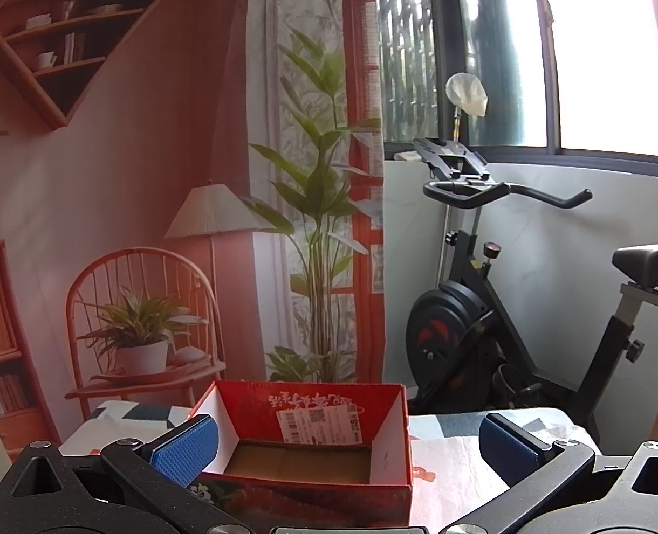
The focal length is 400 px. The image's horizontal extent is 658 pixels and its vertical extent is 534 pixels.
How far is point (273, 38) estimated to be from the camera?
0.952m

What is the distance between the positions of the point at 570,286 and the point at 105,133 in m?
1.419

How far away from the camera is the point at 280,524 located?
396mm

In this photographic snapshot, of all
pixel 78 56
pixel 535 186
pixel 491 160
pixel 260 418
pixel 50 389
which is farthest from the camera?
pixel 491 160

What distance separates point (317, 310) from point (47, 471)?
3.548 ft

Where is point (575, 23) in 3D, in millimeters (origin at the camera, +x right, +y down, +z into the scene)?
(886, -957, 1094)

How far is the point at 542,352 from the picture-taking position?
1.276 m

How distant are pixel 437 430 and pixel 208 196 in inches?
29.57

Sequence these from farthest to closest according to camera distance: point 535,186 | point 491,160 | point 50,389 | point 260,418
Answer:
point 491,160, point 535,186, point 50,389, point 260,418

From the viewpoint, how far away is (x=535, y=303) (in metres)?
1.306

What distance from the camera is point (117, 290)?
917mm

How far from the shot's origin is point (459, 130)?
1645mm

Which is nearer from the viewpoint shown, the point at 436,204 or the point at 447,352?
the point at 447,352

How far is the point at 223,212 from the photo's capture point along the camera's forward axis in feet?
3.264

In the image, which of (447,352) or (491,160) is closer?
(447,352)

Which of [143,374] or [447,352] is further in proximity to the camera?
[447,352]

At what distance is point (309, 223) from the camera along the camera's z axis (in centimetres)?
109.4

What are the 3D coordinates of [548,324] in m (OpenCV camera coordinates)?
(0.766, 0.181, 1.252)

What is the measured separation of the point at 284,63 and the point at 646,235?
1.098 meters

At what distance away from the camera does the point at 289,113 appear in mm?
1012

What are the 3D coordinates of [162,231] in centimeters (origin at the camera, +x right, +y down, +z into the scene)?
(-41.3, -9.6, 94.0)

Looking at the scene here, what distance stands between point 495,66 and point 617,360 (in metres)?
1.356

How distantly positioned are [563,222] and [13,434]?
181.6 cm
